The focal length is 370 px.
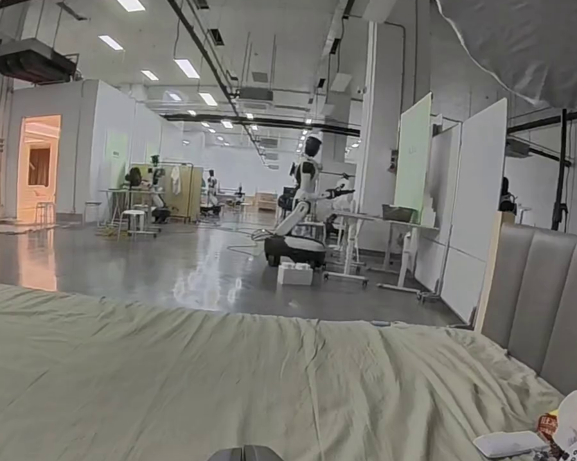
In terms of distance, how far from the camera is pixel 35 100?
6.095 metres

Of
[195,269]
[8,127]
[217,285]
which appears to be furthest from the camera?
[8,127]

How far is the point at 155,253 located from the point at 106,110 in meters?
3.940

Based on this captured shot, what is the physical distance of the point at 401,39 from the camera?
223.14 inches

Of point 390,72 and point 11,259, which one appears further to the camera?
point 390,72

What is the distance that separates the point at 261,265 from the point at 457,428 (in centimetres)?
385.9

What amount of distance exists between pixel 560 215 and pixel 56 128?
312.97 inches

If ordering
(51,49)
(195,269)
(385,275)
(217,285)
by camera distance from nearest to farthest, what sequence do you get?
1. (217,285)
2. (195,269)
3. (385,275)
4. (51,49)

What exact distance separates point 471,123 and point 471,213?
83.2 cm

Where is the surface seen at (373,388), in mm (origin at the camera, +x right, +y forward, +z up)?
(167, 634, -292)

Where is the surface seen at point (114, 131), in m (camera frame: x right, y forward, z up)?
(-3.460, 6.788, 2.124)

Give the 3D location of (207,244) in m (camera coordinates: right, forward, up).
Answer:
(-1.188, 5.269, -0.199)

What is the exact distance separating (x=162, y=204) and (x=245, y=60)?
366.4 cm

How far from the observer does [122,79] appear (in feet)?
23.027

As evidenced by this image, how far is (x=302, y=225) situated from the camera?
14.848 ft

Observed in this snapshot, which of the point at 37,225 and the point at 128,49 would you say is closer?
the point at 37,225

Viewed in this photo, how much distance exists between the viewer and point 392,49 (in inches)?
223.83

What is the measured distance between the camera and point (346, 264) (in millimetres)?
4103

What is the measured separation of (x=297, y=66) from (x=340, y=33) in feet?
4.667

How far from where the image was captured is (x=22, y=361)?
1.746ft

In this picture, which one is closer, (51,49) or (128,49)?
(51,49)

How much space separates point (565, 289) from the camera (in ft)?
2.254

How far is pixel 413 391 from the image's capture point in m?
0.630
